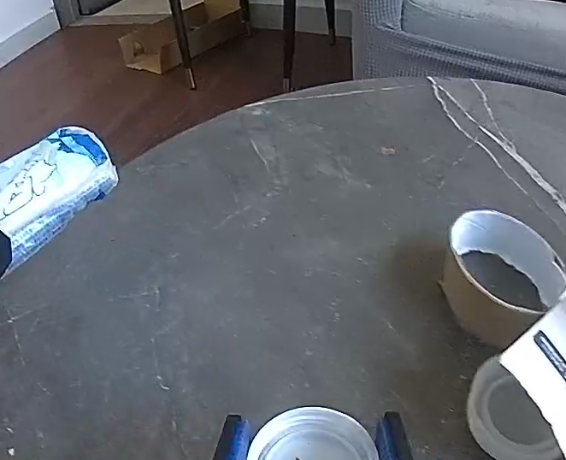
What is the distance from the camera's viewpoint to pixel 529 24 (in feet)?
2.778

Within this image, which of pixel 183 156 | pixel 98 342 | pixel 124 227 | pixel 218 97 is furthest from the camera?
pixel 218 97

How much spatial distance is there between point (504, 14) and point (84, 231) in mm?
899

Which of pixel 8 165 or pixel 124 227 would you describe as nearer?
pixel 8 165

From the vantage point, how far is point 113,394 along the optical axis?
17.6cm

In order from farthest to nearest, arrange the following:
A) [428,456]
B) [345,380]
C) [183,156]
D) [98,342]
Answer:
[183,156]
[98,342]
[345,380]
[428,456]

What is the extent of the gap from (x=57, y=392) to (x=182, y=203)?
0.361 feet

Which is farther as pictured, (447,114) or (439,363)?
(447,114)

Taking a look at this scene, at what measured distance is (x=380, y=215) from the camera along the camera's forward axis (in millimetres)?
235

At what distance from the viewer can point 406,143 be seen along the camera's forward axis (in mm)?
276

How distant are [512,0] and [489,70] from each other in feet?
0.576

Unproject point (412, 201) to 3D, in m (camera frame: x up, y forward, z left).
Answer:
(0.014, 0.240, -0.060)

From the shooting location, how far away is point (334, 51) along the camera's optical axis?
1.593 meters

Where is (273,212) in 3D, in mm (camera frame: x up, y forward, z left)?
(8, 241, 5)

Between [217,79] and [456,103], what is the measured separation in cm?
129.7

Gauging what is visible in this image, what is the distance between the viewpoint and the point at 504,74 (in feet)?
3.006

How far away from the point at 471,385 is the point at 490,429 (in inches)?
0.72

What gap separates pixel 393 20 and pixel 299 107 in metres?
0.749

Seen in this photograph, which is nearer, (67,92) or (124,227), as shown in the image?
(124,227)

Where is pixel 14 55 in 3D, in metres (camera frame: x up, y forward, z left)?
(0.778, 1.966, 1.155)

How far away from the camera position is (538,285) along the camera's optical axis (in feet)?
0.636

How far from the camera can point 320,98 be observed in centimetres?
31.5

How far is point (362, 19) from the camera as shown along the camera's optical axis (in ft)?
3.191
